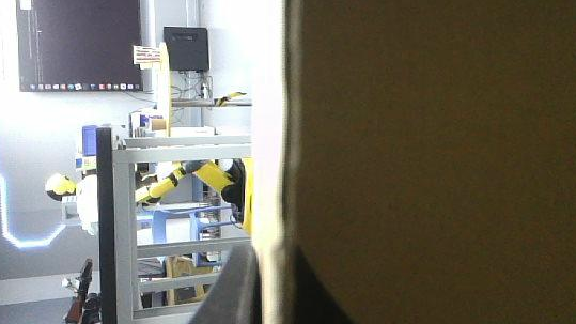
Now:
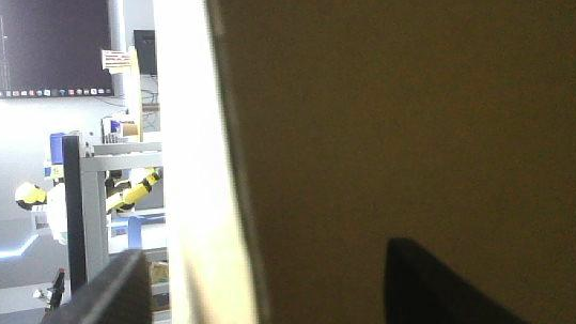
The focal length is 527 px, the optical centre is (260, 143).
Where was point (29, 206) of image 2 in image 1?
[59, 197]
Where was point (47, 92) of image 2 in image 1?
[78, 86]
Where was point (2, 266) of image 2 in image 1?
[30, 256]
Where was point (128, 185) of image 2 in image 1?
[155, 179]
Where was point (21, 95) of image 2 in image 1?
[53, 89]
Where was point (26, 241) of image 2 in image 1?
[53, 231]
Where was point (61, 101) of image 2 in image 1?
[91, 95]
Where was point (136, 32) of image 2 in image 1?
[166, 29]
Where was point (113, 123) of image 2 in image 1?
[143, 117]
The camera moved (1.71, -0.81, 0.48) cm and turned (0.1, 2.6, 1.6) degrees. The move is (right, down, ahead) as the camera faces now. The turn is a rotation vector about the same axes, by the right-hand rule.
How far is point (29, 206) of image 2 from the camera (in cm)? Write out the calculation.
In image 1: (59, 197)
Lens distortion: small
Corrected for the turn = (59, 197) rotated by (-0.1, -2.6, -1.6) degrees = (33, 205)
Parallax in x = 33 − 29 = 4 px, too small to triangulate
Estimated depth ≈ 297.0 cm
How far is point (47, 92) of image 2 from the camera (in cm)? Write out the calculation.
In image 1: (78, 86)
Lens distortion: small
Corrected for the turn = (78, 86) rotated by (-0.1, -2.6, -1.6) degrees = (49, 91)
Parallax in x = 49 − 47 = 2 px, too small to triangulate
Estimated depth ≈ 470.1 cm
